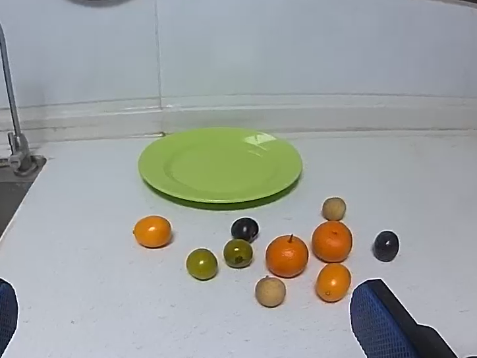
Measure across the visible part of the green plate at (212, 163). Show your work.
True span: about 21.6 cm
Edges: (138, 166), (302, 166)
Span in pixels = 302 - 138 = 164 px
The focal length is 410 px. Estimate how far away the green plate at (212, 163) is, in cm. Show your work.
Depth = focal length * true span / span in pixels = 410 * 21.6 / 164 = 54.0 cm
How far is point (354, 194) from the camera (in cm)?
48.6
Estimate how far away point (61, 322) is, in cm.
31.9
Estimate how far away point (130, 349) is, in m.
0.293
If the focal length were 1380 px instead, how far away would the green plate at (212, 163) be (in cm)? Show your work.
Depth = focal length * true span / span in pixels = 1380 * 21.6 / 164 = 181.8 cm
